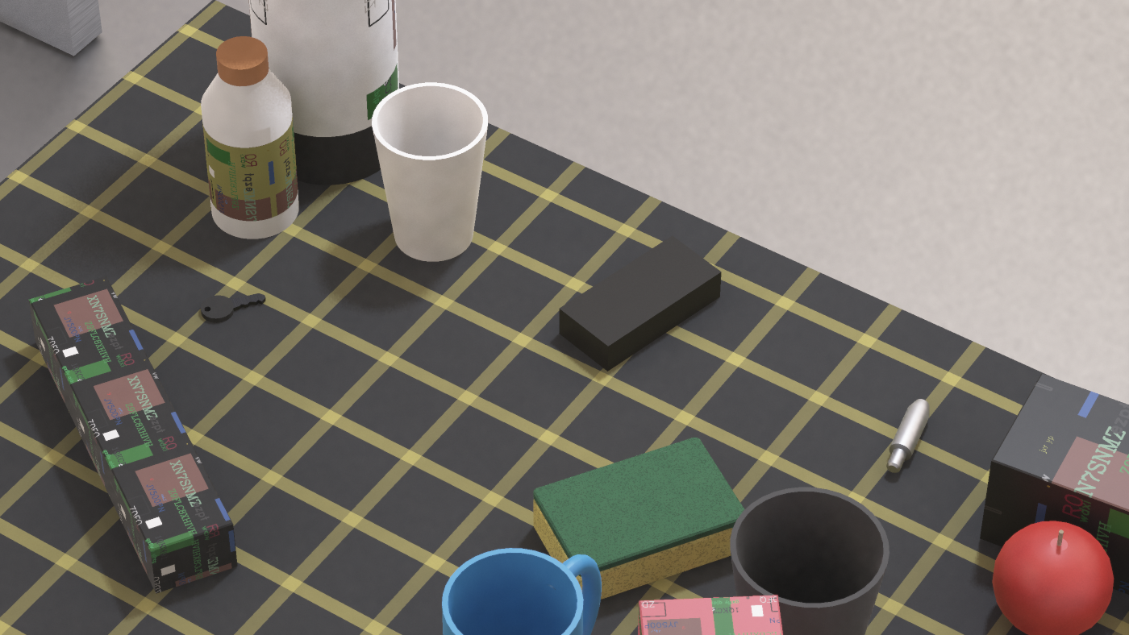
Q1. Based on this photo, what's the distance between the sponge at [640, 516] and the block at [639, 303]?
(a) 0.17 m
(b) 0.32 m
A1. a

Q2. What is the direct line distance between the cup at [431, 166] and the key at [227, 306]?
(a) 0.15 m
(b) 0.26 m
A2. a

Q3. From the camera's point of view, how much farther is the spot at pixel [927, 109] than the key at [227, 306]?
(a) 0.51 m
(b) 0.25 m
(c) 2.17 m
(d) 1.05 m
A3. d

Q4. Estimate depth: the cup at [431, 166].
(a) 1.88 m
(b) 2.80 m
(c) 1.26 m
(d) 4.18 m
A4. a

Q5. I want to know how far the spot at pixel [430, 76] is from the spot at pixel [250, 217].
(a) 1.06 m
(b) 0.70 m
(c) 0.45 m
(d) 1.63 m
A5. a

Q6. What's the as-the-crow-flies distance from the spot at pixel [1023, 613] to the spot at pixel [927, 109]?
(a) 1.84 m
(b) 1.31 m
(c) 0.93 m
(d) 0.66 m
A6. b

